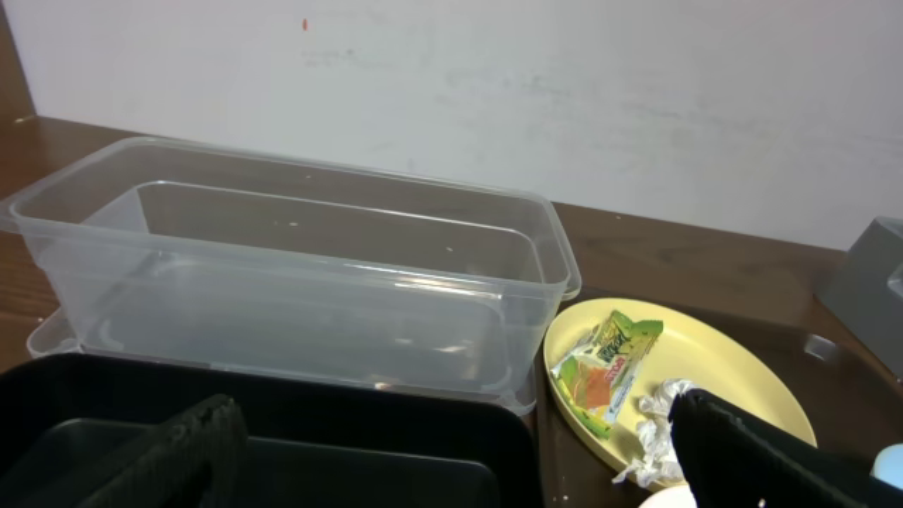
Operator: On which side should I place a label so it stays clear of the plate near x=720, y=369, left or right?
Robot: Left.
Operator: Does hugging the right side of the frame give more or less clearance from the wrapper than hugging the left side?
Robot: Less.
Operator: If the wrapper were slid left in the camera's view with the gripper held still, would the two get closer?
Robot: Yes.
